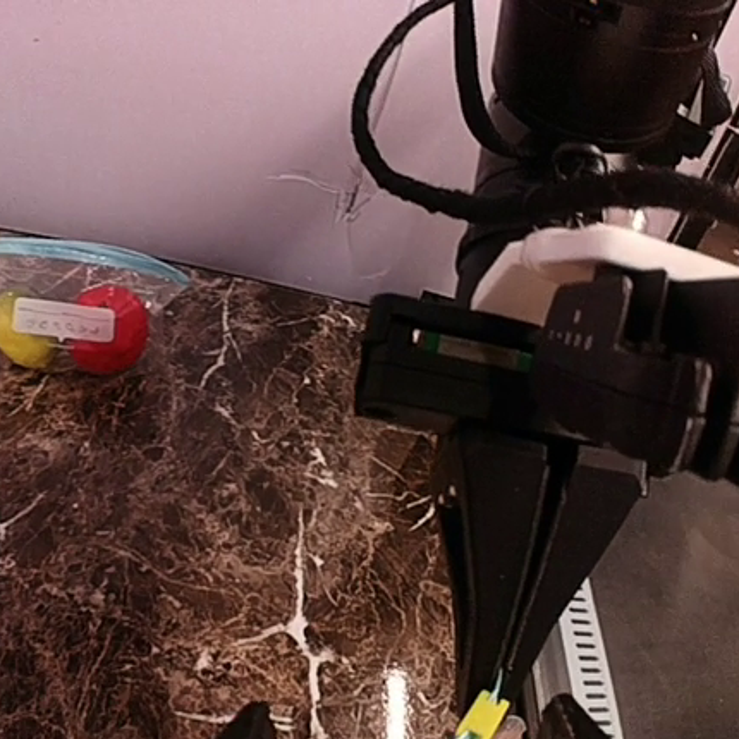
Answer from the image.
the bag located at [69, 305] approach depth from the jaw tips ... 34.9 cm
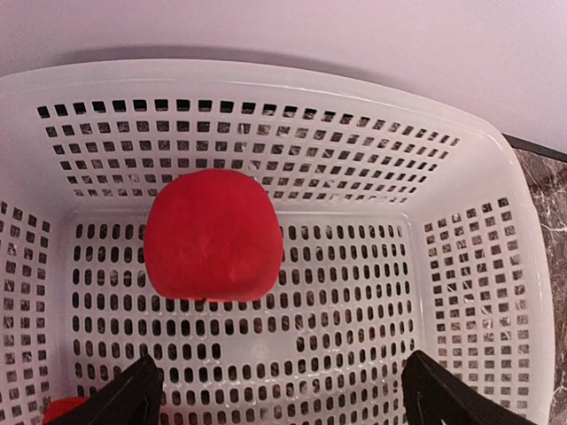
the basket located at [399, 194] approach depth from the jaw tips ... 14.7 cm
